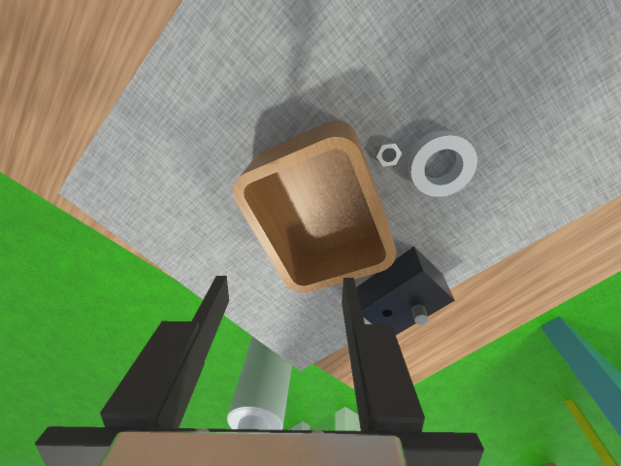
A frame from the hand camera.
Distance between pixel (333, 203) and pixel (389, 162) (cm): 6
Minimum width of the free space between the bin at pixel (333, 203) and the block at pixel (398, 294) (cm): 4
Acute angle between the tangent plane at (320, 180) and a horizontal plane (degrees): 0
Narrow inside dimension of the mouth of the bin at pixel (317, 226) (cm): 9
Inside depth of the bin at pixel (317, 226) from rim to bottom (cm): 5
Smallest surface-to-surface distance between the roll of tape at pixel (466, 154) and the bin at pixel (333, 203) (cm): 3
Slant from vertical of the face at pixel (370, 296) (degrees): 0
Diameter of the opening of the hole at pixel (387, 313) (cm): 1
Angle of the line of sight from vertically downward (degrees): 31
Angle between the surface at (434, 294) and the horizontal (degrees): 0
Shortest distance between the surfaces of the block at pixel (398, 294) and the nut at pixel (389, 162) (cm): 10
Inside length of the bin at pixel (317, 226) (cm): 11
